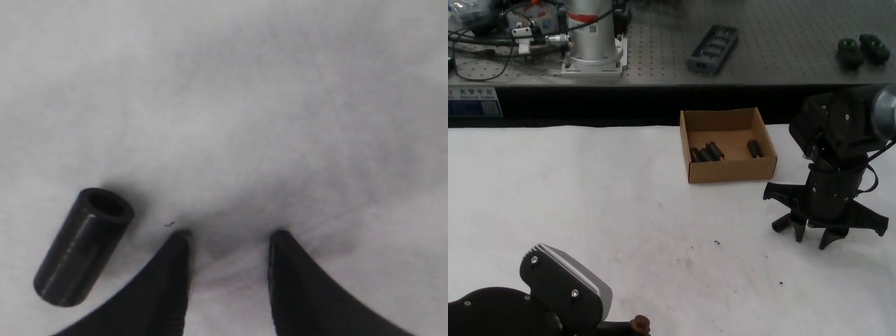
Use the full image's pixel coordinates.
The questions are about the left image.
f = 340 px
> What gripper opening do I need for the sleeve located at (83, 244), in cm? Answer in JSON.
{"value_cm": 1.6}
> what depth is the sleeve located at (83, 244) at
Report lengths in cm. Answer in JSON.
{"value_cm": 9.7}
